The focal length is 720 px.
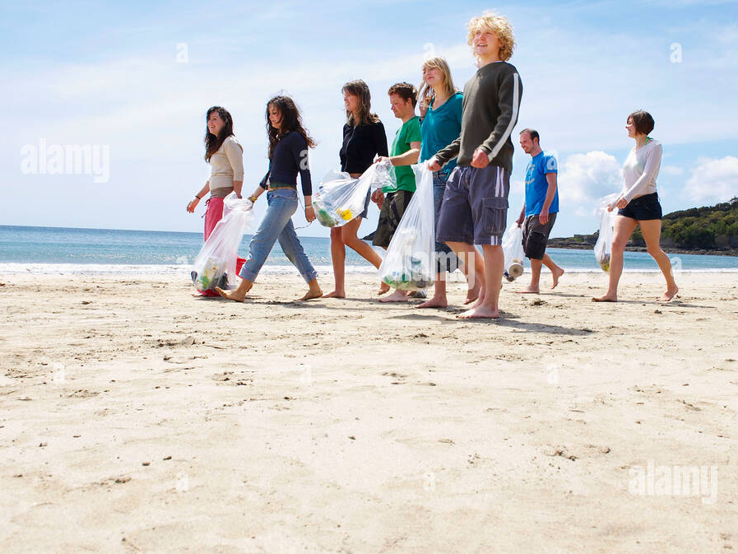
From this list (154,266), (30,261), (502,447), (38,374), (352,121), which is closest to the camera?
(502,447)

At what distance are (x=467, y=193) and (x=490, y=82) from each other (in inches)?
29.8

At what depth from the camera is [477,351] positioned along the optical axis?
370 centimetres

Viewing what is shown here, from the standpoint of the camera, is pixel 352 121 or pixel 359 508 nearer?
pixel 359 508

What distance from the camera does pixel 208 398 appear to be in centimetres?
266

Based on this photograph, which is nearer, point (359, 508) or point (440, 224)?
point (359, 508)

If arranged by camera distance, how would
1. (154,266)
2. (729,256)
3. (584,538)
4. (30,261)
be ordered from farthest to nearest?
(729,256)
(30,261)
(154,266)
(584,538)

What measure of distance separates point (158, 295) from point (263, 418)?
515cm

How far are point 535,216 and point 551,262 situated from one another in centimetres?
87

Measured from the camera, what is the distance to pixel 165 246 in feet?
148

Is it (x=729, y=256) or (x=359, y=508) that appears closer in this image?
(x=359, y=508)

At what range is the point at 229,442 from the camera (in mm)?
2169

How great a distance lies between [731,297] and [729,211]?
1981 inches

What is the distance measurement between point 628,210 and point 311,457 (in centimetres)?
568

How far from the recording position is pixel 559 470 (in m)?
1.94

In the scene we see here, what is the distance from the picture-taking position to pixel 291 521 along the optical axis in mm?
1666

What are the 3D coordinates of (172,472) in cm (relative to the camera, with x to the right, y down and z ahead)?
(-52, 52, 194)

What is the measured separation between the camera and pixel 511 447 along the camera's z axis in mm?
2136

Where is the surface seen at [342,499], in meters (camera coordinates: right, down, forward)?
(-0.06, 0.55, 1.78)

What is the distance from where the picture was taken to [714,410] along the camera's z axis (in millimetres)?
2535

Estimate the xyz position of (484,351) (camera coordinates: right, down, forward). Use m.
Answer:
(0.59, 0.39, 3.68)

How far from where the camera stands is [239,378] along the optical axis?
302cm

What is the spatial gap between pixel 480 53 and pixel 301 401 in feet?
10.7
